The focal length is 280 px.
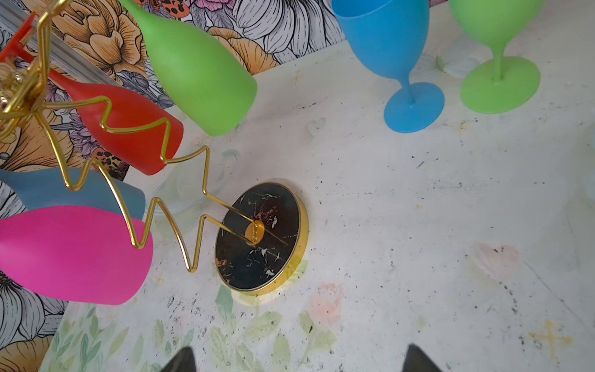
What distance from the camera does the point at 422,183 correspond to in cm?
32.7

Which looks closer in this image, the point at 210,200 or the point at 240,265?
the point at 240,265

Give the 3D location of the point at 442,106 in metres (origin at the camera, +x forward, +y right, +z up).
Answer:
(0.356, 0.181, 0.091)

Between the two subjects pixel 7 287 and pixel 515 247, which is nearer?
pixel 515 247

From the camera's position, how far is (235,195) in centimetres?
49.2

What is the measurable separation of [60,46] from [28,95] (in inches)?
27.39

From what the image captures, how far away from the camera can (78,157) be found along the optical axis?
2.425 feet

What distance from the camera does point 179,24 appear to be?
10.72 inches

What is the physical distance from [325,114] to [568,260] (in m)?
0.33

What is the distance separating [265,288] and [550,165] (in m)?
0.33

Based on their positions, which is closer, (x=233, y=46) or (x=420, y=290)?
(x=420, y=290)

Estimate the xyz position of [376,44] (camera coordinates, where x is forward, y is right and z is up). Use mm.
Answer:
(267, 73, 121)

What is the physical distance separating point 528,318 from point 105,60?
94.1cm

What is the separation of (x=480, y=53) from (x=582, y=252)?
244mm

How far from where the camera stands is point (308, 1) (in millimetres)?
501

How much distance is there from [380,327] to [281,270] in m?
0.13

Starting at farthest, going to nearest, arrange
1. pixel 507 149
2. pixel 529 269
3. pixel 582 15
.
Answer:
1. pixel 582 15
2. pixel 507 149
3. pixel 529 269

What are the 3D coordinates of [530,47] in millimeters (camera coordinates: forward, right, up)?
(331, 267, 148)

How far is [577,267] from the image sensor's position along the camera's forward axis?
0.23 metres

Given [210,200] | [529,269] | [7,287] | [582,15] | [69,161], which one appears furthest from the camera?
[69,161]

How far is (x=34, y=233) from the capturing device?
219mm

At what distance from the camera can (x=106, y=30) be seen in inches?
25.75

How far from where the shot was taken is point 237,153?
542 millimetres
